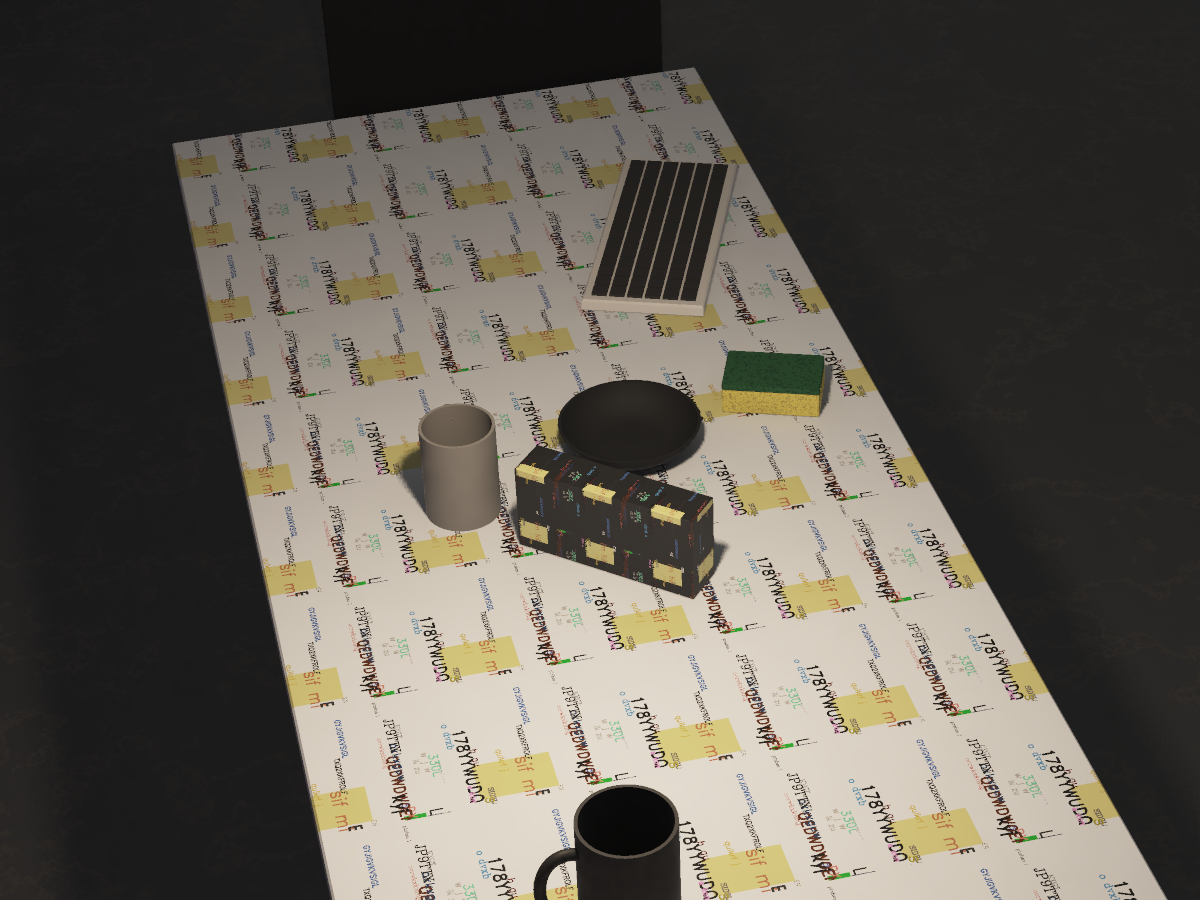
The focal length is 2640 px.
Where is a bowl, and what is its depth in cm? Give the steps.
Pixel: (629, 423)
Edges: (558, 425), (699, 425)
Size in the image = 699 - 558 = 141 px
Real size ~ 13.8 cm
Distance = focal length * real size / size in the image = 2640 * 13.8 / 141 = 258.4 cm
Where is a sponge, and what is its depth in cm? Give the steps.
Pixel: (773, 383)
Edges: (722, 380), (823, 386)
Size in the image = sqrt((823 - 722)**2 + (386 - 380)**2) = 101 px
Real size ~ 10.0 cm
Distance = focal length * real size / size in the image = 2640 * 10.0 / 101 = 261.4 cm
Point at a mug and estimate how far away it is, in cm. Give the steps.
Pixel: (460, 467)
Edges: (455, 404), (464, 530)
Size in the image = sqrt((464 - 455)**2 + (530 - 404)**2) = 126 px
Real size ~ 11.9 cm
Distance = focal length * real size / size in the image = 2640 * 11.9 / 126 = 249.3 cm
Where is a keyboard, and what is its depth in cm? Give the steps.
Pixel: (661, 238)
Edges: (605, 224), (718, 250)
Size in the image = sqrt((718 - 605)**2 + (250 - 224)**2) = 116 px
Real size ~ 13.3 cm
Distance = focal length * real size / size in the image = 2640 * 13.3 / 116 = 302.7 cm
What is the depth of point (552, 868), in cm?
201.4
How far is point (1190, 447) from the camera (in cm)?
380.1
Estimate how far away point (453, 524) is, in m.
2.49
